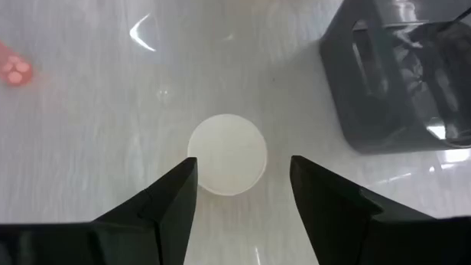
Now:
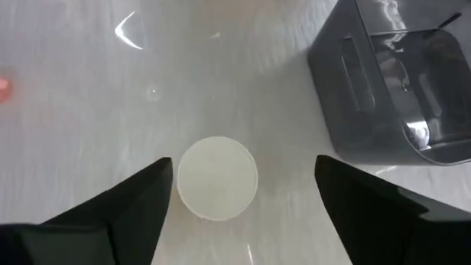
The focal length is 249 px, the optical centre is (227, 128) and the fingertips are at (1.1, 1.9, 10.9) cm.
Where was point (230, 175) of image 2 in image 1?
[240, 150]
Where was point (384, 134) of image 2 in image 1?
[398, 119]
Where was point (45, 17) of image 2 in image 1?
[64, 13]
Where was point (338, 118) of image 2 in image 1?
[350, 107]
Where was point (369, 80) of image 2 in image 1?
[383, 68]
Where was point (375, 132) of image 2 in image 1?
[390, 117]
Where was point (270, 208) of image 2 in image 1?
[279, 193]
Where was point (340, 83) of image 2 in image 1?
[352, 71]
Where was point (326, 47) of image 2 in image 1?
[338, 34]
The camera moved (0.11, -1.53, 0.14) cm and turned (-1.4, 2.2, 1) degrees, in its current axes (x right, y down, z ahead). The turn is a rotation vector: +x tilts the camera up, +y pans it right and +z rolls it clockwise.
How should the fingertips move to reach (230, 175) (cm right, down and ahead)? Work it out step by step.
Same point in image 1: (240, 150)
Lens distortion: small
Without the rotation = (240, 150) rotated by (1.4, -2.2, -1) degrees = (231, 144)
Parallax in y = 144 − 175 = -31 px
Pixels from centre = 144 − 128 = 16 px
Depth = (focal length × move down − pixels from centre × move ahead) ÷ parallax = (249 × (-1.53) − 16 × 0.14) ÷ (-31) = (-380.97 − 2.24) ÷ (-31) = -383.21 ÷ (-31) = 12.4 cm
Right of the camera = (x − centre x) × depth ÷ focal length = (230 − 227) × 12.4 ÷ 249 = 0.1 cm
Down from the camera = (y − centre y) × depth ÷ focal length = (175 − 128) × 12.4 ÷ 249 = 2.3 cm
Offset = (right, down, depth) − fingertips = (0.1, 2.3, 12.4) − (1.1, 1.9, 10.9) = (-1.0, 0.4, 1.5) cm
Would the fingertips close on that exact spot? maybe
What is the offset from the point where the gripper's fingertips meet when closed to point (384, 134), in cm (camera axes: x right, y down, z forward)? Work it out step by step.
Same point in image 1: (398, 119)
Lens distortion: small
Without the rotation = (398, 119) rotated by (1.4, -2.2, -1) degrees = (384, 110)
Parallax in y = 110 − 134 = -24 px
Pixels from centre = 110 − 128 = -18 px
Depth = (focal length × move down − pixels from centre × move ahead) ÷ parallax = (249 × (-1.53) − (-18) × 0.14) ÷ (-24) = (-380.97 − (-2.52)) ÷ (-24) = -378.45 ÷ (-24) = 15.8 cm
Right of the camera = (x − centre x) × depth ÷ focal length = (384 − 227) × 15.8 ÷ 249 = 10.0 cm
Down from the camera = (y − centre y) × depth ÷ focal length = (134 − 128) × 15.8 ÷ 249 = 0.4 cm
Offset = (right, down, depth) − fingertips = (10.0, 0.4, 15.8) − (1.1, 1.9, 10.9) = (8.9, -1.5, 4.9) cm
Would the fingertips close on that exact spot? no
